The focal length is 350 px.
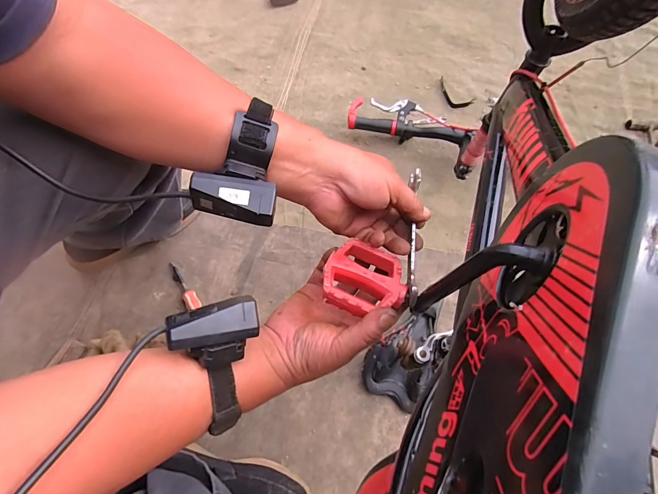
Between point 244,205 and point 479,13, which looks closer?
point 244,205

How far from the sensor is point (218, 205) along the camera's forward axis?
0.956 feet

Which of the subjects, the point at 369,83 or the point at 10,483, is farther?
the point at 369,83

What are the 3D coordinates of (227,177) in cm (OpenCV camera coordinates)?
(-8.4, -5.7, 29.0)

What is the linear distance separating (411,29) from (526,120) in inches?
29.10

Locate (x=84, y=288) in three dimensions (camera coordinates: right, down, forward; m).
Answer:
(-0.483, 0.082, 0.699)

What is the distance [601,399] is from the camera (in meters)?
0.129

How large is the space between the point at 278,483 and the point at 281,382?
13.26 inches

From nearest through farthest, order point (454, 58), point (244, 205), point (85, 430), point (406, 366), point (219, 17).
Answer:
point (85, 430)
point (244, 205)
point (406, 366)
point (454, 58)
point (219, 17)

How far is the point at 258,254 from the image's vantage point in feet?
2.427

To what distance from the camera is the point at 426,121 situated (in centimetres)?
87.9

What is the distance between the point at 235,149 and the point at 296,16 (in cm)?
96.3

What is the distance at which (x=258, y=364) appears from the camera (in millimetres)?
310

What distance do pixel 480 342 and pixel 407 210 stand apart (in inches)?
5.91

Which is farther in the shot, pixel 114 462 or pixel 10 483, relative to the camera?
pixel 114 462

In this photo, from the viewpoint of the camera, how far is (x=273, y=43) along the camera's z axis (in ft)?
3.316

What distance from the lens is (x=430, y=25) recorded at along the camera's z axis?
1.002 m

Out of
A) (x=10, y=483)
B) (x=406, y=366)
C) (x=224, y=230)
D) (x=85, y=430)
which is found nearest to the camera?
(x=10, y=483)

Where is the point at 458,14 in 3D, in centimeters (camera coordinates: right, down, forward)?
(36.3, -65.1, 99.1)

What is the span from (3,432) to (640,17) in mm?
555

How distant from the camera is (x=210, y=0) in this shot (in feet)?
3.535

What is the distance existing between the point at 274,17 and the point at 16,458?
45.31 inches

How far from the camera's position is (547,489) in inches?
5.18
